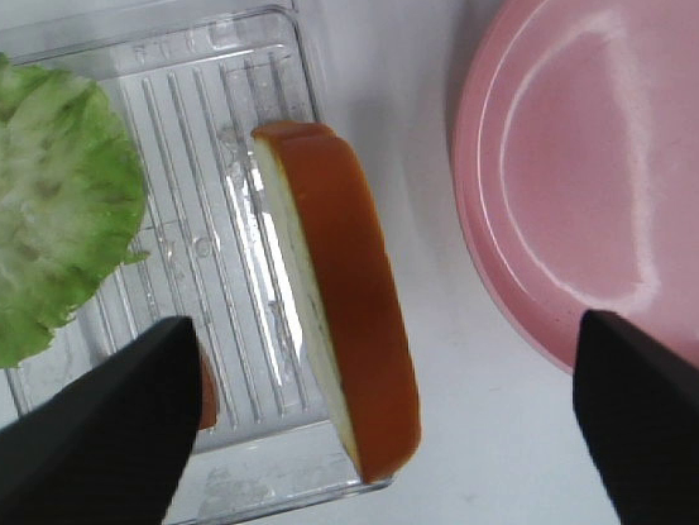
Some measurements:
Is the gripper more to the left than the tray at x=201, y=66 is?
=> no
